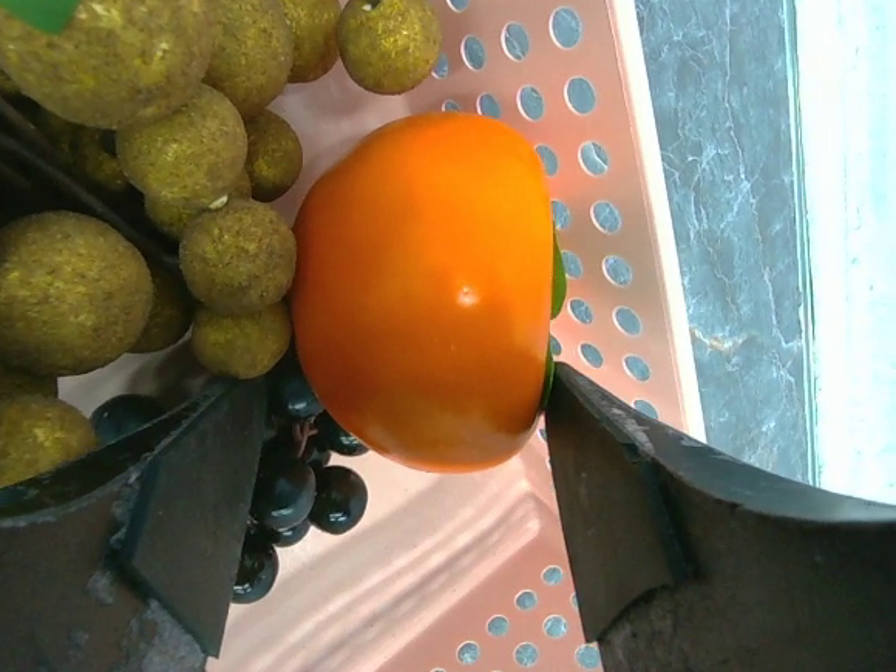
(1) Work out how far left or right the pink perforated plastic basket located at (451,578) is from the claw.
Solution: Right by 18 mm.
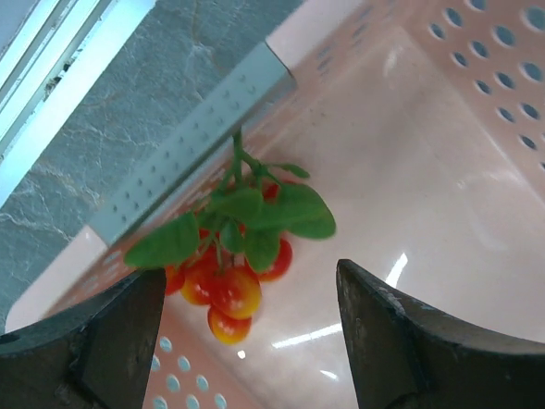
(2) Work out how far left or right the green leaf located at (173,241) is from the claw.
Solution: Left by 27 mm.
